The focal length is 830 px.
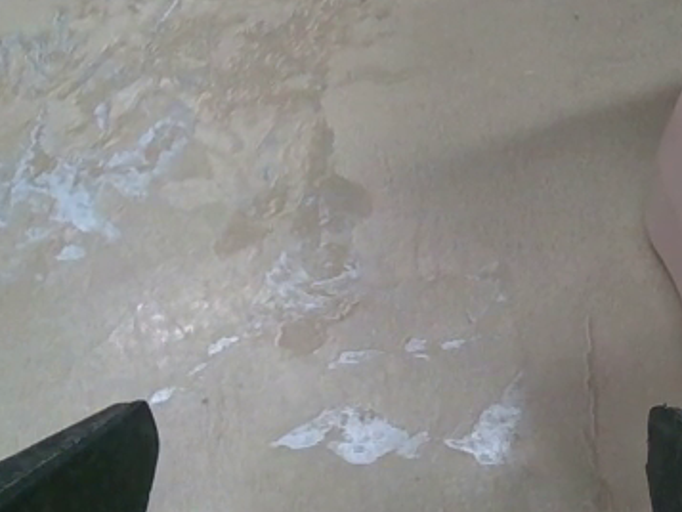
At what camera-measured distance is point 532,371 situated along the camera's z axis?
0.778 feet

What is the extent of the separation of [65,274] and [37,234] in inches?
0.64

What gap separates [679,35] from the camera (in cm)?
26.8

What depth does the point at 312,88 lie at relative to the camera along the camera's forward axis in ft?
0.890

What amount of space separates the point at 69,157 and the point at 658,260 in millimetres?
186

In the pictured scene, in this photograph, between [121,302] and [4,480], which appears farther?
[121,302]

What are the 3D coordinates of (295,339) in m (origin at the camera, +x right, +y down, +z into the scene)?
(-0.013, 0.025, 0.246)

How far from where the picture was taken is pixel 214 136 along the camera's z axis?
0.268 m

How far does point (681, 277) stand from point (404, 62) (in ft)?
0.369

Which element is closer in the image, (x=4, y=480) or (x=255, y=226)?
(x=4, y=480)

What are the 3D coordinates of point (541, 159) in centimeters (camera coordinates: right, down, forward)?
(6.4, -3.1, 25.8)

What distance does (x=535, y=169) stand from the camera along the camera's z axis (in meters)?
0.257

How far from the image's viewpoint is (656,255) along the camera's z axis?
0.246m

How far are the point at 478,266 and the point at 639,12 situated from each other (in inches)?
4.19

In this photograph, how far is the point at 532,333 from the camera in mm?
241

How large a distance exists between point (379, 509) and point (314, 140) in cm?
11.5

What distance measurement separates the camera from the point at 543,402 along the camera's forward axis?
0.234 metres

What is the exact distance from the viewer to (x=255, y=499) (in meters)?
0.233

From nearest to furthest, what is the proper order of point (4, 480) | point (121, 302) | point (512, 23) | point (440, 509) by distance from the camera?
point (4, 480) → point (440, 509) → point (121, 302) → point (512, 23)

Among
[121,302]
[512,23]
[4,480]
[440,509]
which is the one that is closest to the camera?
[4,480]

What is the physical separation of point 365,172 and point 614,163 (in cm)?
7.9

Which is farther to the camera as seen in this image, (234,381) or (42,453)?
(234,381)

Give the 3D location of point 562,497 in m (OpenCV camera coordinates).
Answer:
(0.063, 0.069, 0.226)
